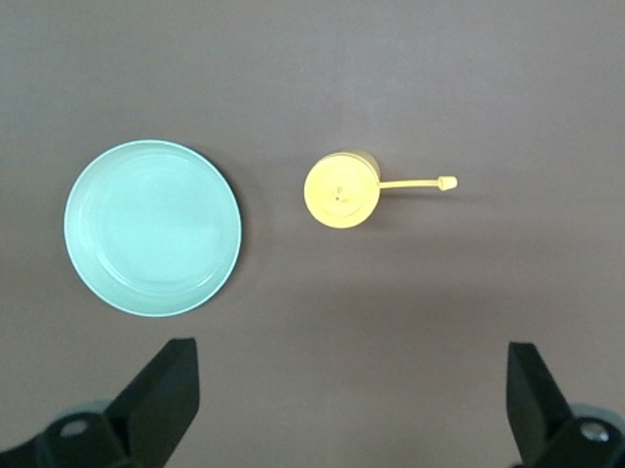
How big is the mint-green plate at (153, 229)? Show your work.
Physical size ≈ 19.7 cm
Opposite edges: (64, 228), (240, 228)
Apparent size = 240 − 64 = 176 px
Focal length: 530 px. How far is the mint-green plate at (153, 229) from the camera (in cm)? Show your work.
Depth = focal length × physical size ÷ apparent size = 530 × 19.7 ÷ 176 = 59.3 cm
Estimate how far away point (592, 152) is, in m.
0.60
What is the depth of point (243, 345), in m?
0.62
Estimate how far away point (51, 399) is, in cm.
62.4
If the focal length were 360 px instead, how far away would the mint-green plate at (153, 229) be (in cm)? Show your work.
Depth = focal length × physical size ÷ apparent size = 360 × 19.7 ÷ 176 = 40.3 cm
